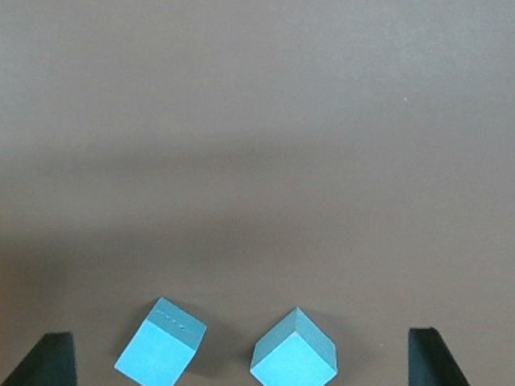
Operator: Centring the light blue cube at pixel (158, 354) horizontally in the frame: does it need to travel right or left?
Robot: right
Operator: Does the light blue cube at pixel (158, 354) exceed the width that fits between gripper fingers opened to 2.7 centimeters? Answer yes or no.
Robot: yes
